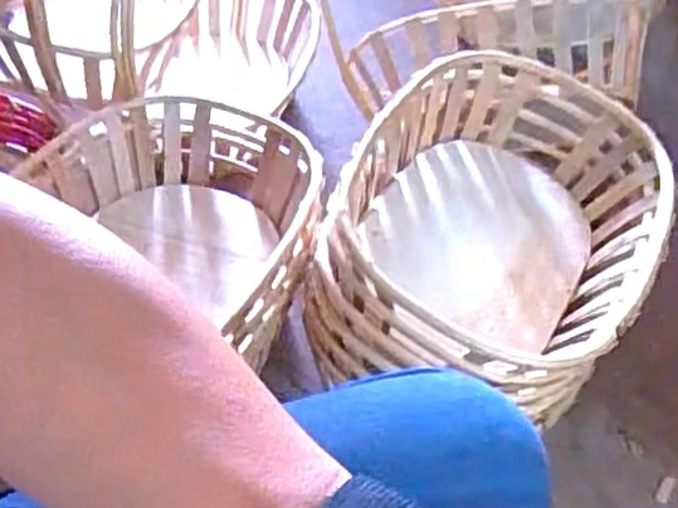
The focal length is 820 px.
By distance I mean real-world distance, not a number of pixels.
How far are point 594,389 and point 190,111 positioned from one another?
0.553 m

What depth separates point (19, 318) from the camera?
0.209 meters

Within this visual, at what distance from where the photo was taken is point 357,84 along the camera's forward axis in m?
1.156

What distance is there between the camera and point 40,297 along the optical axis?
21.2 centimetres

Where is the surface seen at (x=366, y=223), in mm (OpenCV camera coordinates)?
(26, -31, 845)

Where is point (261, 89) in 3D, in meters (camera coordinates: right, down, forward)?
(-0.130, -0.268, 1.341)

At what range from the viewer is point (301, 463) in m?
0.212

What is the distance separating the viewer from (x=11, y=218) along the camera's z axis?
217mm

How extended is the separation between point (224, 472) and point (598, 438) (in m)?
0.817

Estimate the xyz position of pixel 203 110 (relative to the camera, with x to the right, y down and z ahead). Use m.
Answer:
(-0.157, -0.165, 0.933)

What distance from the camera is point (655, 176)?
0.893 m

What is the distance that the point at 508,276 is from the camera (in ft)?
2.890

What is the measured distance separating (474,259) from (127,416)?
2.316 ft

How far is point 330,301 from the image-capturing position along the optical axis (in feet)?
2.526

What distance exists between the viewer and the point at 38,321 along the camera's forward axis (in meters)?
0.209

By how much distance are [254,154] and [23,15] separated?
31.4cm

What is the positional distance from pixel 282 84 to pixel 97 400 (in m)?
1.161

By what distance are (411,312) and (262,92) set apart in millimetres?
744
